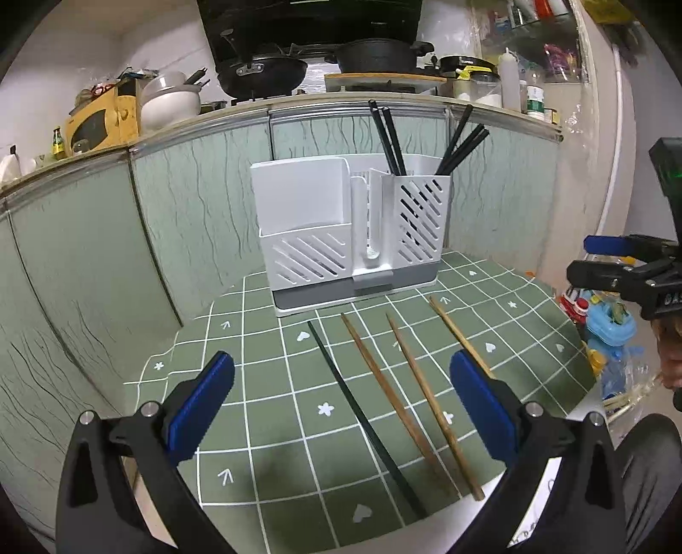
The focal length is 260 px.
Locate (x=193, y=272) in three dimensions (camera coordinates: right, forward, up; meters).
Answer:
(-0.465, 0.735, 0.030)

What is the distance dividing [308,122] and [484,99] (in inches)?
20.36

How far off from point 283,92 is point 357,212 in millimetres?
769

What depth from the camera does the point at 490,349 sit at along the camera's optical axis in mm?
257

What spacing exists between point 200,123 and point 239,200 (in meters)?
0.245

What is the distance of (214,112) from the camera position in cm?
50.3

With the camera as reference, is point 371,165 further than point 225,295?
No

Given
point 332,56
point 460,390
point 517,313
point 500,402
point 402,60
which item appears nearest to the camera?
point 500,402

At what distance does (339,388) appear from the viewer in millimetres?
234

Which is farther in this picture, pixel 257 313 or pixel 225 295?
pixel 225 295

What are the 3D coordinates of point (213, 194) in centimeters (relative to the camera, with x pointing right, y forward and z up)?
(-34.1, 61.6, 23.6)

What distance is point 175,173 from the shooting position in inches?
22.47

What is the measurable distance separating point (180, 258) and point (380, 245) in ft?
2.196

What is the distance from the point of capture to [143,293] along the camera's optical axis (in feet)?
2.114

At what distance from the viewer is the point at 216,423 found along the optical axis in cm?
19.5

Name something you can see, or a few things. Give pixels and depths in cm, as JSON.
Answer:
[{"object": "bench", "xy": [264, 426], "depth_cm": 19.8}, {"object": "white utensil holder", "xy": [354, 239], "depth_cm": 31.1}, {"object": "dark chopstick", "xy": [363, 419], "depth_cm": 20.3}]

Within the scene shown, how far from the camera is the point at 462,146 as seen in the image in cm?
26.5

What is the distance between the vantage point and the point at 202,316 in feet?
1.082
